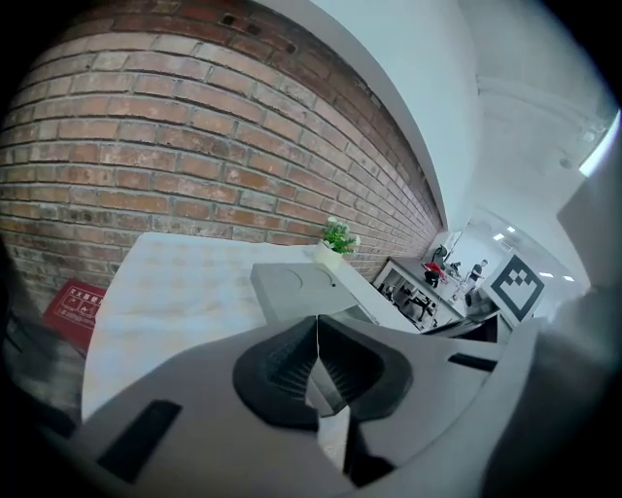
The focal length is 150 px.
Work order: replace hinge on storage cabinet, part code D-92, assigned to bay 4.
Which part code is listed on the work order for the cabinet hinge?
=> The part code listed is D-92.
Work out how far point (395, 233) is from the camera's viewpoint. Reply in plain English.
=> The depth of point (395, 233) is 1099 millimeters.
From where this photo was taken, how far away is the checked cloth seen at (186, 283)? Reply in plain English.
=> Seen from the camera, the checked cloth seen at (186, 283) lies at a depth of 250 millimeters.
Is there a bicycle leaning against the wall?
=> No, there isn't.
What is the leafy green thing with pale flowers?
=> It's a small plant in a whitish pot.
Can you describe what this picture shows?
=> A fisheye view past a dark-tipped gripper shows a cloth-covered table with a grey box-like object and a potted plant beside a brick wall, with a bright room in the background.
